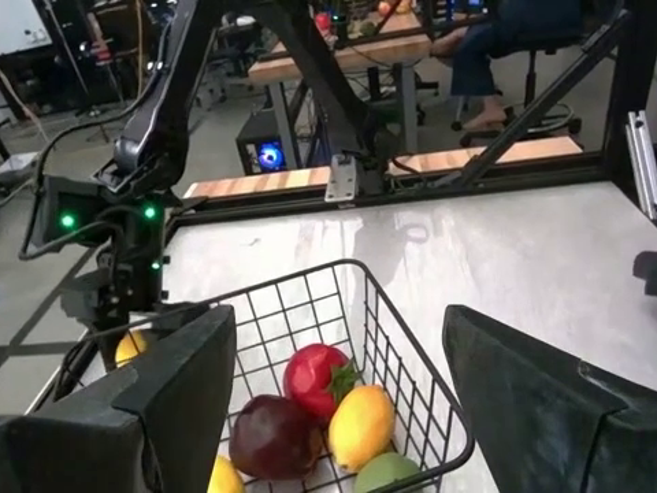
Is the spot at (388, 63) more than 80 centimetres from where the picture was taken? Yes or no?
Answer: Yes.
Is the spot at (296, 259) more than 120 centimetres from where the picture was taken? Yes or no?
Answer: No.
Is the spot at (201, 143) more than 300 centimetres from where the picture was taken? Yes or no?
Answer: Yes.
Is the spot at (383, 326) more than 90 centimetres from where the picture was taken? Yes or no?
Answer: No.
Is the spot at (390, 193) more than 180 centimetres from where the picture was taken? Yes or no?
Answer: No.
